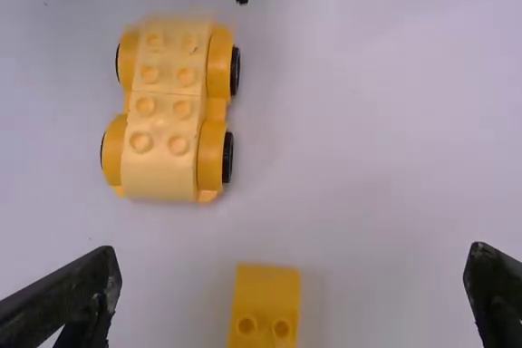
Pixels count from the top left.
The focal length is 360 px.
Operator: After a left-right flip of the image, is the car to the right or left of the block located at (264, 303)?
Robot: right
Operator: If the picture loses rows of pixels from its top, does the car outlast the block located at (264, 303)?
Robot: no
Operator: A box must be placed so both the block located at (264, 303) and the car are to its right in the image. Which one should it sit just beside, the block located at (264, 303) or the car?
Robot: the car
